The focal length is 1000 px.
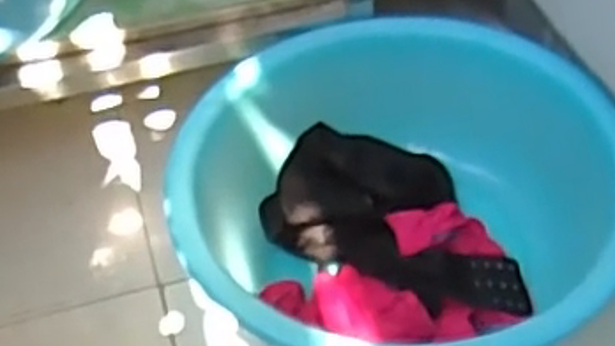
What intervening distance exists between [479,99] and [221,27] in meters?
0.248

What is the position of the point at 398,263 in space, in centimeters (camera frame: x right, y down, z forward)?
(7.5, 7.5, 82.8)

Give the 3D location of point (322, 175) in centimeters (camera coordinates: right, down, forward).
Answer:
(1.3, 0.2, 89.9)

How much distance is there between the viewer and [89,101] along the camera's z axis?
1.063 metres

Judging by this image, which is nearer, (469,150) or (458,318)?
(458,318)

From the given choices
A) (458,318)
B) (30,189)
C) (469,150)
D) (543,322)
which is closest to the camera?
(543,322)

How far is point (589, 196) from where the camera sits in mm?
841

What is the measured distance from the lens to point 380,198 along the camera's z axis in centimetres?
89.8

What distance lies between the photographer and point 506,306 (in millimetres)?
842

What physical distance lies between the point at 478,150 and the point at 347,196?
128 millimetres

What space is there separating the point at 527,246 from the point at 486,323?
0.332ft

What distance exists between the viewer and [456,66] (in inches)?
34.76

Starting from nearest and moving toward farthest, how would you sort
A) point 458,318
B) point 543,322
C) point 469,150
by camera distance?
1. point 543,322
2. point 458,318
3. point 469,150

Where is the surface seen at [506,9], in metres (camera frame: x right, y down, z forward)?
(0.199, -0.163, 1.008)

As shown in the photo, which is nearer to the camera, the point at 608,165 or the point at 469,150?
the point at 608,165

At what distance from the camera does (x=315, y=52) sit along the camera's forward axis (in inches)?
35.63

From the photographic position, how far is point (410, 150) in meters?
0.931

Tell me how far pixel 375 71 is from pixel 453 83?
7.1cm

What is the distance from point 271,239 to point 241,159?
77mm

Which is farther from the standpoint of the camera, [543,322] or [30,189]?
[30,189]

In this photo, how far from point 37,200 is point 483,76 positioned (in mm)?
454

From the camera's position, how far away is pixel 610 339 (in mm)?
874

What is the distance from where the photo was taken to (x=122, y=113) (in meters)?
1.057
